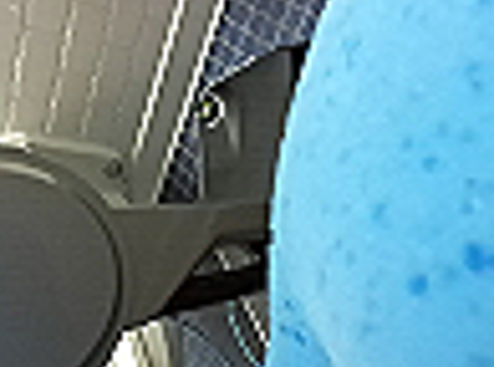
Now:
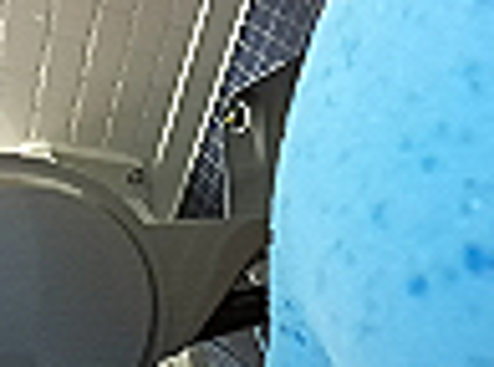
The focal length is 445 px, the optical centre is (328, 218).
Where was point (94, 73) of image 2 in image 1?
[68, 71]
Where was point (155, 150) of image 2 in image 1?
[133, 142]
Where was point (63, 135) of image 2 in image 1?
[38, 126]
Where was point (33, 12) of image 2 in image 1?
[7, 2]
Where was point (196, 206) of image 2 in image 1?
[174, 197]
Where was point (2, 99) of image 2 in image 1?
out of view
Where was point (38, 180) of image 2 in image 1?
[10, 167]
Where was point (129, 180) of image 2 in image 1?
[108, 171]
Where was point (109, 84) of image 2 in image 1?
[84, 80]
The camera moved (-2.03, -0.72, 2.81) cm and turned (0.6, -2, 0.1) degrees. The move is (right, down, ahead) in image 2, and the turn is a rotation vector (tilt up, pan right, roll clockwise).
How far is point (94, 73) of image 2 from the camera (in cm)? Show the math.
Same point in image 1: (68, 71)
Lens distortion: small
Without the rotation = (68, 71) rotated by (-0.6, 2, -0.1) degrees = (89, 79)
Disparity in y = 79 - 73 = 6 px, too small to triangulate
Estimated depth ≈ 93.9 cm
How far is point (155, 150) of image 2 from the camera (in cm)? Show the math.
Same point in image 1: (133, 142)
Lens distortion: small
Without the rotation = (133, 142) rotated by (-0.6, 2, -0.1) degrees = (151, 148)
Disparity in x = 151 - 155 = -4 px, too small to triangulate
Estimated depth ≈ 111.7 cm
